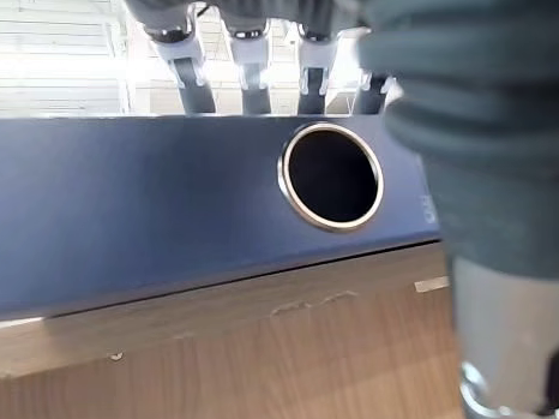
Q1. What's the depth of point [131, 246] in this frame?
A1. about 95 millimeters

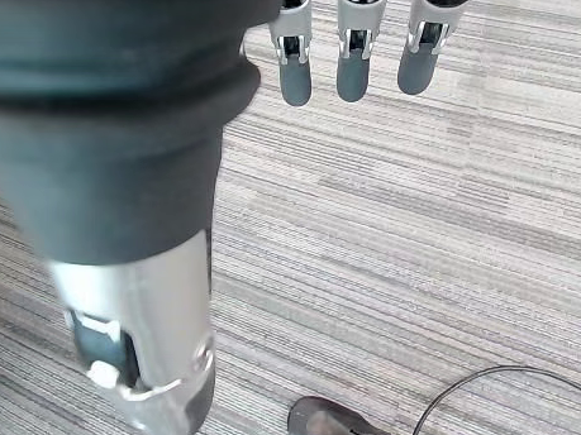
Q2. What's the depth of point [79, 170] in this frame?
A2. about 53 millimeters

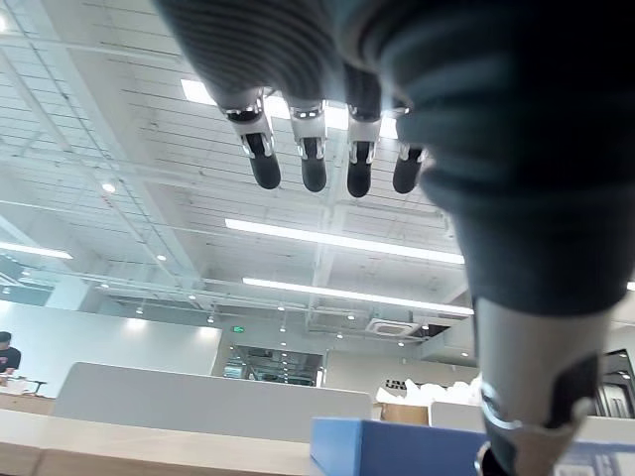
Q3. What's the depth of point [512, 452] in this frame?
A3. about 80 millimeters

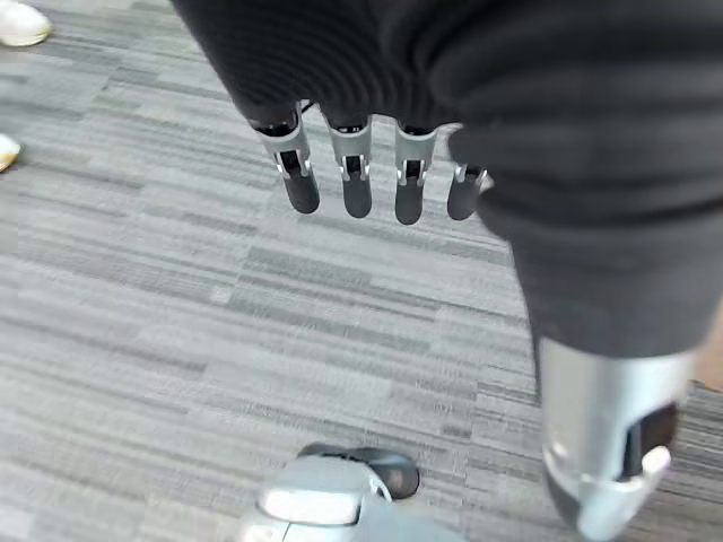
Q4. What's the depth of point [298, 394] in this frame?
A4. about 564 millimeters

